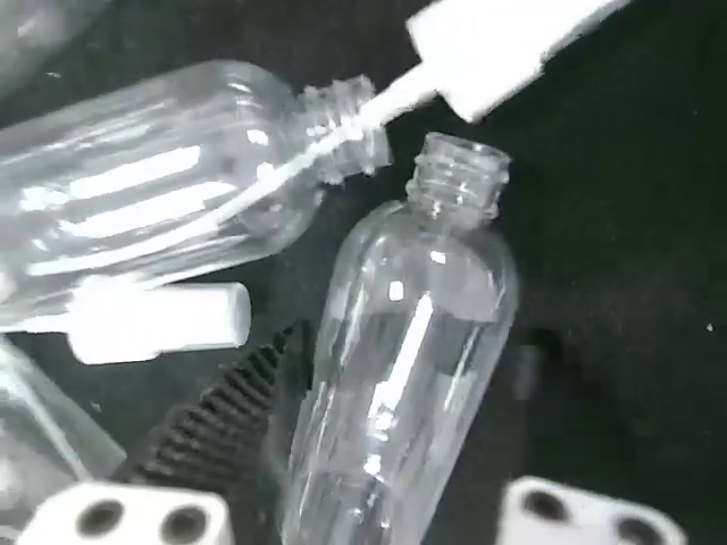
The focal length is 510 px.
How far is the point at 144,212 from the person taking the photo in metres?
0.12

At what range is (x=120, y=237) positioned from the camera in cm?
12.8

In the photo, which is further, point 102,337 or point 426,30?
point 102,337

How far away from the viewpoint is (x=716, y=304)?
0.13 metres

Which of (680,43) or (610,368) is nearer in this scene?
(680,43)

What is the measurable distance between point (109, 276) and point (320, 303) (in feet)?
0.18

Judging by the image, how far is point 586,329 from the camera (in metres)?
0.14

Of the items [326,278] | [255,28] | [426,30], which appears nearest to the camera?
[426,30]

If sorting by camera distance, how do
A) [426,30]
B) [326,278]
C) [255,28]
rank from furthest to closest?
[326,278] → [255,28] → [426,30]

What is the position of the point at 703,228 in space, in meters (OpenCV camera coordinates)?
(0.086, -0.010, 0.127)

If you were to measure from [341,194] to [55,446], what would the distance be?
0.13 m

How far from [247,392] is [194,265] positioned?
46 millimetres

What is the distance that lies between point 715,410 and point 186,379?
0.15m

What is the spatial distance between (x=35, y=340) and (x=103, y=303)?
4.7 centimetres

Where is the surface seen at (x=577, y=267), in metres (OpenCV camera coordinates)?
(0.058, 0.000, 0.135)

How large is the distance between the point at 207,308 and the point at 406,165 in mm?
63

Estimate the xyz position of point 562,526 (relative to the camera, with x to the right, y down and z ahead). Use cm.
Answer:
(2.8, 3.5, 7.1)

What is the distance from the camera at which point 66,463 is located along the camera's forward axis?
0.583 feet

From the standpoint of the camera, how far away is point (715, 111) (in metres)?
0.12

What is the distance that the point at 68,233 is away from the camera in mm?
128

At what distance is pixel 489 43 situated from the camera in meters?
0.10

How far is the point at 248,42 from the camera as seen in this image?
12.3 centimetres
